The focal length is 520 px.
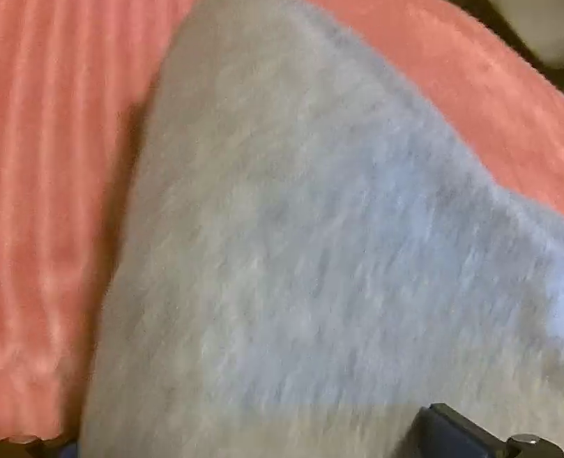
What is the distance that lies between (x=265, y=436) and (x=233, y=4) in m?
0.121

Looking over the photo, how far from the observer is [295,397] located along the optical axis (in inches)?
4.39

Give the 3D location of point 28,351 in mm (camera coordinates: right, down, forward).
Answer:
(-68, 32, 126)

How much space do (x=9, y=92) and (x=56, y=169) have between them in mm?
37

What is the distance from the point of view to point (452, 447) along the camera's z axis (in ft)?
0.366

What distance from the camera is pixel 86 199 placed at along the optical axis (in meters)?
0.160

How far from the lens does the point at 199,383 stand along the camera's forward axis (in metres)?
0.106

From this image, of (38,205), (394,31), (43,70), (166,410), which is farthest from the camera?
(394,31)

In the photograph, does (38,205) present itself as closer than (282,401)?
No

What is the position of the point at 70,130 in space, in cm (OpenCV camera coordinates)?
(-7.3, -3.5, 16.8)

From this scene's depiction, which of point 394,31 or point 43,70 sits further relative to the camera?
point 394,31

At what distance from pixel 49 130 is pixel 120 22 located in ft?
0.243

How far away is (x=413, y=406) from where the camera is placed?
0.132 metres

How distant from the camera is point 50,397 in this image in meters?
0.123

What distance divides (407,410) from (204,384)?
5.7cm

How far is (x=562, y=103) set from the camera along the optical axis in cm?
61.1

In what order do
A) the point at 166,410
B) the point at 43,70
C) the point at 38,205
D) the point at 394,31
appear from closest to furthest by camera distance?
the point at 166,410 → the point at 38,205 → the point at 43,70 → the point at 394,31

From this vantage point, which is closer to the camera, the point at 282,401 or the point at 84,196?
the point at 282,401

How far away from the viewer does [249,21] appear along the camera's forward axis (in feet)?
0.489

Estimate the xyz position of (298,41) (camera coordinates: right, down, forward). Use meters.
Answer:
(0.005, -0.057, 0.150)

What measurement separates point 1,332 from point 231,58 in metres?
0.100

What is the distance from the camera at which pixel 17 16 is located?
0.178m

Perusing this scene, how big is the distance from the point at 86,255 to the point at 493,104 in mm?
390
